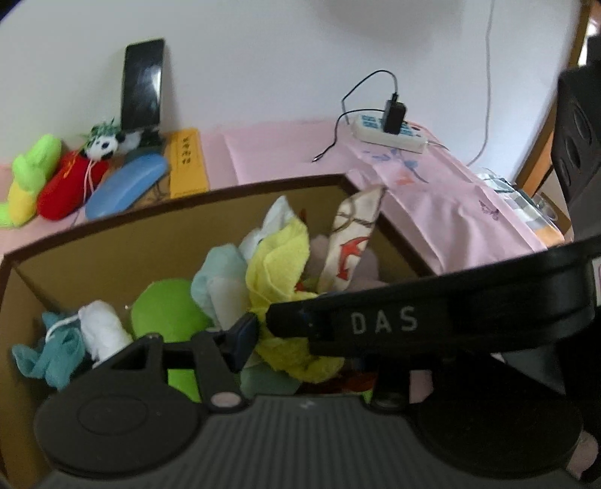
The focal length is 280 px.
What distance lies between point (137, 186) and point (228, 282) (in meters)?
0.254

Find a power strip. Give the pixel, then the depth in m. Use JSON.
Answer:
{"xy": [401, 140], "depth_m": 0.550}

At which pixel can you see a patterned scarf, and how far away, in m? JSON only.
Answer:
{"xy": [350, 240], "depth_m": 0.202}

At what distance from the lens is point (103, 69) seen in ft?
1.004

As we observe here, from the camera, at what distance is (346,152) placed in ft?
1.663

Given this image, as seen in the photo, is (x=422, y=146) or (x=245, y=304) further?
(x=422, y=146)

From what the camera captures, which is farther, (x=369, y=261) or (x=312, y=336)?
(x=369, y=261)

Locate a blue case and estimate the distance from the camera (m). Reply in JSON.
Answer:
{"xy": [124, 184], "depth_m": 0.302}

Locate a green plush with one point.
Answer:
[29, 177]

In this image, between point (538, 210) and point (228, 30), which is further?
point (538, 210)

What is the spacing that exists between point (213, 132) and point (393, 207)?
14.51 inches

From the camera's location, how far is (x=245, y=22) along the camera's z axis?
0.365m

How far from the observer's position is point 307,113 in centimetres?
56.5

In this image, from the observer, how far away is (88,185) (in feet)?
1.063

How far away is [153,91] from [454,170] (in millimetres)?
612

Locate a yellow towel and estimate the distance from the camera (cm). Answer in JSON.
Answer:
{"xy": [279, 263], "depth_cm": 16.9}

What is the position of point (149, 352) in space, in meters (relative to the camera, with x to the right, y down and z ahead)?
(-0.054, 0.034, 0.079)

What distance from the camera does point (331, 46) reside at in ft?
1.514

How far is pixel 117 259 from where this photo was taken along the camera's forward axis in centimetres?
18.7

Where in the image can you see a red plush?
(68,184)

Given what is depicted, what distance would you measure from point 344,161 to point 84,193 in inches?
17.47

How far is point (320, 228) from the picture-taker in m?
0.266

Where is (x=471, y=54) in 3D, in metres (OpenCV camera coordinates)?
(0.475, -0.574, 0.563)
